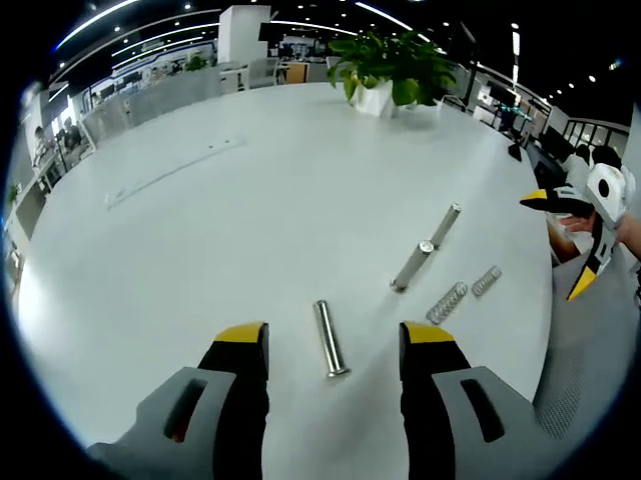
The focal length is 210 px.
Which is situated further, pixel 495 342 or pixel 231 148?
pixel 231 148

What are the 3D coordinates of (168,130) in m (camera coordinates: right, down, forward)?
(-0.459, -0.294, 0.424)

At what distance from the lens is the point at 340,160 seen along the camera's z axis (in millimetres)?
327

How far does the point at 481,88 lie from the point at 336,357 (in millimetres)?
6237

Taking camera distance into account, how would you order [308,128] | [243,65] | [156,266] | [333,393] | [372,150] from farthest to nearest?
[243,65], [308,128], [372,150], [156,266], [333,393]

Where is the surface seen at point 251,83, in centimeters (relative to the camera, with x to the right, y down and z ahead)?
(-104.8, -203.3, 221.1)

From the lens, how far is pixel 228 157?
311 mm

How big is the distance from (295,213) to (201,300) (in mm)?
136

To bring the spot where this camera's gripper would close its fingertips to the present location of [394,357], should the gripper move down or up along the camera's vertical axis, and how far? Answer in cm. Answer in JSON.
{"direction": "down", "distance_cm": 3.8}

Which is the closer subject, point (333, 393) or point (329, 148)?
point (333, 393)

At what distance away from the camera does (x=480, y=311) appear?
0.545 feet

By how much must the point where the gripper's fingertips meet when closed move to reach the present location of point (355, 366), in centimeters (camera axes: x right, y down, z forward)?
(1.5, 4.0, 1.7)

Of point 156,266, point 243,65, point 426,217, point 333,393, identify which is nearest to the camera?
point 333,393

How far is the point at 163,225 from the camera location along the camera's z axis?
0.656ft

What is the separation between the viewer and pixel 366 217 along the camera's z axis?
241 millimetres

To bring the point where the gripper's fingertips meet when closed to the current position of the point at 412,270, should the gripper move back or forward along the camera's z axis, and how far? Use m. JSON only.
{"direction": "forward", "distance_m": 0.038}

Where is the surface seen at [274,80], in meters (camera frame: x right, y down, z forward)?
(-0.771, -2.174, 2.374)

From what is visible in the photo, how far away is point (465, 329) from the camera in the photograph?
0.15 meters

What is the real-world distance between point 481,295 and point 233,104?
2.666ft

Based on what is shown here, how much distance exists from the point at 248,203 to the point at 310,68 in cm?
479.4

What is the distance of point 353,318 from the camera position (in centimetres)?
16.0

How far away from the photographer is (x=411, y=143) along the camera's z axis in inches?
17.05

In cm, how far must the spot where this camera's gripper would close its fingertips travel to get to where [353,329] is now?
4.4

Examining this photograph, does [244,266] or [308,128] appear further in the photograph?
[308,128]

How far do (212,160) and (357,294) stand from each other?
0.31 meters

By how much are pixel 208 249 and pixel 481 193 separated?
44.7cm

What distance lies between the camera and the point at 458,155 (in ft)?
1.46
